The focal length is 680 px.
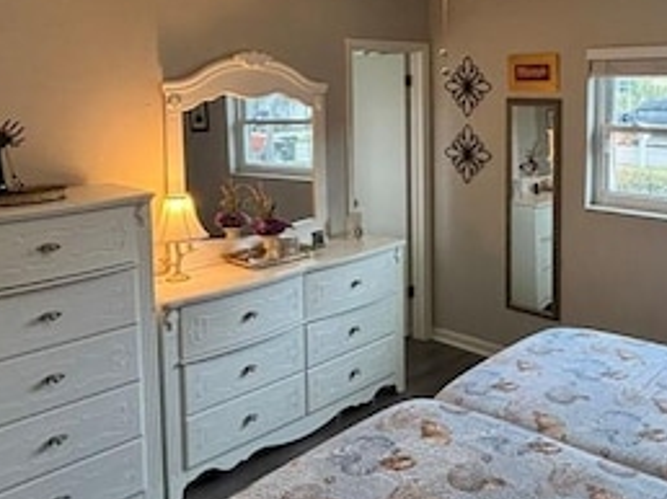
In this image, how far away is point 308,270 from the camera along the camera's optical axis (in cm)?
348

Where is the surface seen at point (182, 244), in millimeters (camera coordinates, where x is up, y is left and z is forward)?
(59, 654, 3467)

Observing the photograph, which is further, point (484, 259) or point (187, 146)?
point (484, 259)

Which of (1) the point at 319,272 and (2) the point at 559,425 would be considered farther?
(1) the point at 319,272

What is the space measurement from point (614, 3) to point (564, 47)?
378 millimetres

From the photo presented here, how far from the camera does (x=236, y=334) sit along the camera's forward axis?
3.28 meters

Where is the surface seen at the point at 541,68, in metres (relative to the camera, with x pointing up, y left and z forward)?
(1.04, -1.20, 3.65)

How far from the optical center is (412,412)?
231 centimetres

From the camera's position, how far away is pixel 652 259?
3.39 meters

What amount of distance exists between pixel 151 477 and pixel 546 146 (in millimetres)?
2525

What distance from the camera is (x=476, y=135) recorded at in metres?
4.13

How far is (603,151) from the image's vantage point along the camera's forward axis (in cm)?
356

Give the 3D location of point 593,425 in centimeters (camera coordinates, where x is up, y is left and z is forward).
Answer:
(-56, -85, 217)

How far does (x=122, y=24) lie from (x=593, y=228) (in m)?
2.59

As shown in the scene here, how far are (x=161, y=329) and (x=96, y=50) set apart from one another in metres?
1.22

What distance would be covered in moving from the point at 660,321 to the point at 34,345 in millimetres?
2801

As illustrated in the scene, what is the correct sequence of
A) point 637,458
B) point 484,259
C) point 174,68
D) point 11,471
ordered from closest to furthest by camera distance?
1. point 637,458
2. point 11,471
3. point 174,68
4. point 484,259

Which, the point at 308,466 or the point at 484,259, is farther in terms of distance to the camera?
the point at 484,259

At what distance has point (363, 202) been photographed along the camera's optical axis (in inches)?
173

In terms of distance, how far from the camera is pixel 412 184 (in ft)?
14.7

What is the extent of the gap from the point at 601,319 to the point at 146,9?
2.83 meters

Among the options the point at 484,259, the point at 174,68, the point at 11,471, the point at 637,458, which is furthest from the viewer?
the point at 484,259

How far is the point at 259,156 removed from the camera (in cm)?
378
